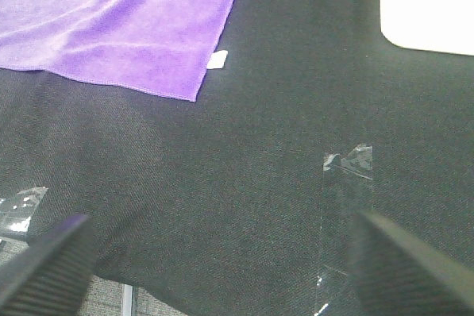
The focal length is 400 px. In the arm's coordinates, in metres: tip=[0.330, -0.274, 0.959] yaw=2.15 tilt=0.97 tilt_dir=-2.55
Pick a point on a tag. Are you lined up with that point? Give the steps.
Tag: pixel (218, 59)
Spot straight below the gripper: below the picture
Gap right in the picture ≈ 0.002 m
Gap up in the picture ≈ 0.283 m
Picture right, in the arm's axes = (cos(yaw), sin(yaw)) = (cos(2.15), sin(2.15)) = (-0.547, 0.837)
Picture up, in the arm's axes = (-sin(yaw), cos(yaw)) = (-0.837, -0.547)
Move = gap right · picture right + gap up · picture up = 0.002 · (-0.547, 0.837) + 0.283 · (-0.837, -0.547) = (-0.238, -0.153) m
New position = tip + move = (0.330, -0.274) + (-0.238, -0.153) = (0.092, -0.427) m
Distance to move = √((-0.238)² + (-0.153)²) = 0.283 m
Lined up (within 0.02 m)? 0.283 ≥ 0.02, so no
